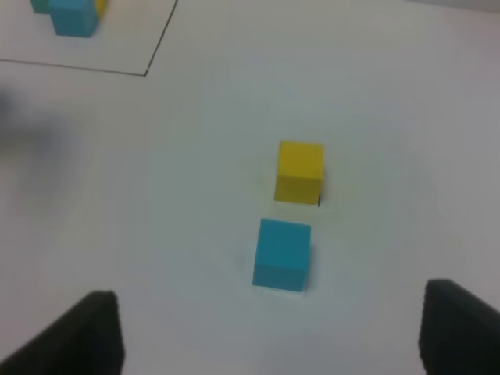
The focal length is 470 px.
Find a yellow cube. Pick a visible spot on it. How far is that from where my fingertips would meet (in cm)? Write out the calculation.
Where the fingertips would meet: at (261, 306), depth ≈ 12.0 cm
Yellow cube: at (300, 172), depth ≈ 41.2 cm
Forward = object depth - fingertip depth = 41.2 - 12.0 = 29.2 cm
Right of the fingertips ≈ 4.0 cm
Down from the fingertips ≈ -4.4 cm
Total distance = √(forward² + right² + down²) = √(29.2² + 4.0² + (-4.4)²) = 29.8 cm
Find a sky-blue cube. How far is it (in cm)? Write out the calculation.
Position in the image: (282, 254)
Edge pixels: (278, 288), (288, 222)
Size in pixels = √((288 - 278)² + (288 - 222)²) = 67 px
Physical size ≈ 5.2 cm
Distance from the camera = focal length × physical size / size in pixels = 470 × 5.2 / 67 = 36.5 cm
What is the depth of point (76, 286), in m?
0.372
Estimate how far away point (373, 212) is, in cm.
43.5
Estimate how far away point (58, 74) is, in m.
0.523
